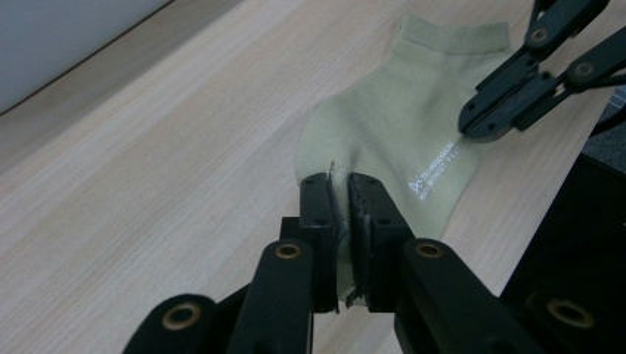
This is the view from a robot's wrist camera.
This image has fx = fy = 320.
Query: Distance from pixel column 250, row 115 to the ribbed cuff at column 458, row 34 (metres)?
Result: 0.140
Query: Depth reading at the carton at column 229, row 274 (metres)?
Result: Carton not found.
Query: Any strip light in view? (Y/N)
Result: N.
